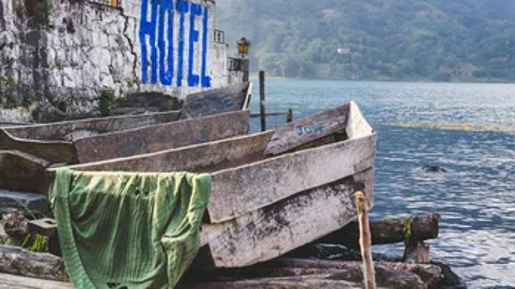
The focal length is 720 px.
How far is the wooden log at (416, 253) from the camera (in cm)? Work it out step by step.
Edges: (403, 252), (430, 252)
True span: about 30.4 cm
Span in pixels = 430 - 403 = 27 px
Depth = focal length * true span / span in pixels = 720 * 30.4 / 27 = 810.7 cm
